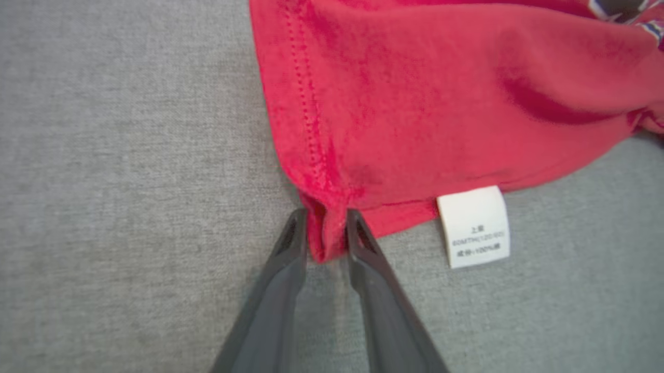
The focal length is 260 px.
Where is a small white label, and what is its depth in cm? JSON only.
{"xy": [475, 227], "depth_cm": 10.3}
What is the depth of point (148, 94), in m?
0.099
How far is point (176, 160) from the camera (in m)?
0.094
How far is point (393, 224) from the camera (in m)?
0.102
